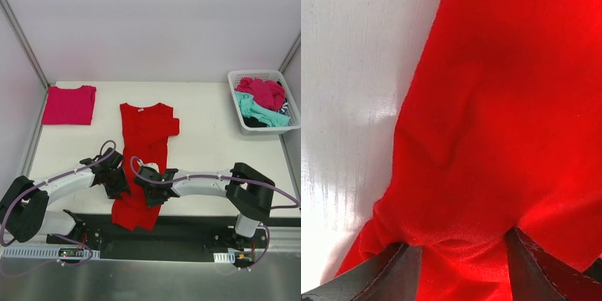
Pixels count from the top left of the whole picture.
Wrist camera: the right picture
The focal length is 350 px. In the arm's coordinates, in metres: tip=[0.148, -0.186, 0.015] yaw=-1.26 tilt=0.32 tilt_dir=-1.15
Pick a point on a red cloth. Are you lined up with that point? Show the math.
Red cloth: at (559, 111)
Going straight down, the gripper lands at: (452, 235)
Gap right in the picture ≈ 0.040 m
Gap up in the picture ≈ 0.055 m
Picture right, in the arm's axes = (cos(yaw), sin(yaw)) = (cos(-1.26), sin(-1.26)) = (0.306, -0.952)
Picture up, in the arm's axes = (-sin(yaw), cos(yaw)) = (0.952, 0.306)
Move = gap right × picture right + gap up × picture up = 0.040 × (0.306, -0.952) + 0.055 × (0.952, 0.306) = (0.065, -0.021) m
Target = tip + move = (0.148, -0.186) + (0.065, -0.021) = (0.213, -0.207) m
Length of the move = √(0.065² + (-0.021)²) = 0.068 m
Lined up (within 0.02 m)? 0.068 ≥ 0.02, so no
